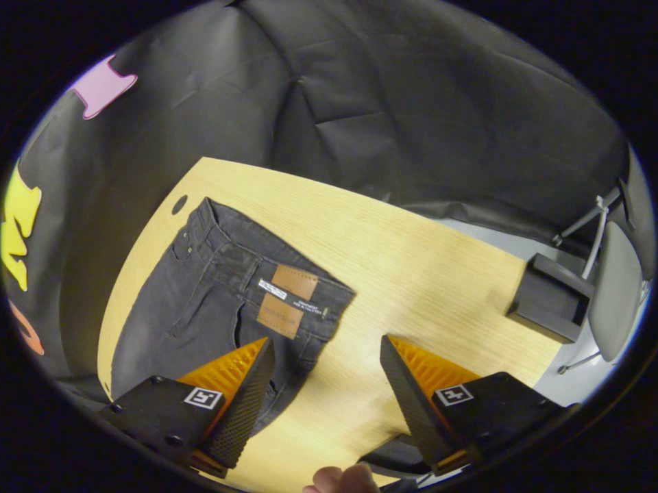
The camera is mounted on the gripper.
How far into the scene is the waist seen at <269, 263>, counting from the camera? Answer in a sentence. From the viewpoint of this photo, the waist seen at <269, 263> is 20.4 cm away.
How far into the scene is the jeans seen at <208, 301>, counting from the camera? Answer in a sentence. From the viewpoint of this photo, the jeans seen at <208, 301> is 21.4 cm away.
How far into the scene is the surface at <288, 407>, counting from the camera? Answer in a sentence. From the viewpoint of this photo, the surface at <288, 407> is 14.1 cm away.
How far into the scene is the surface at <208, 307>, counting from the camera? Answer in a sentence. From the viewpoint of this photo, the surface at <208, 307> is 21.1 cm away.
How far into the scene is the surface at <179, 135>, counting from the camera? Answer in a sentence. From the viewpoint of this photo, the surface at <179, 135> is 35.0 cm away.
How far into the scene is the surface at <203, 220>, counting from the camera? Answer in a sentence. From the viewpoint of this photo, the surface at <203, 220> is 28.3 cm away.
